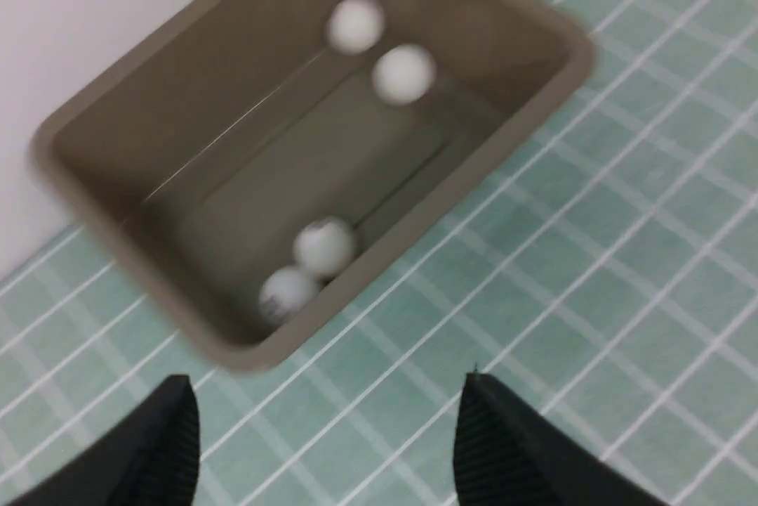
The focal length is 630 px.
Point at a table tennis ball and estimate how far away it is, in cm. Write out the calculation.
Location: (403, 72)
Edge pixels: (375, 89), (433, 60)
Apparent span = √((433 − 375)² + (89 − 60)²) = 65 px
True span ≈ 5.0 cm
Depth = focal length × true span / apparent span = 630 × 5.0 / 65 = 48.5 cm
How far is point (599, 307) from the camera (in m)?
0.40
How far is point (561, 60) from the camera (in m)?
0.37
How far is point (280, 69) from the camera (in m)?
0.51
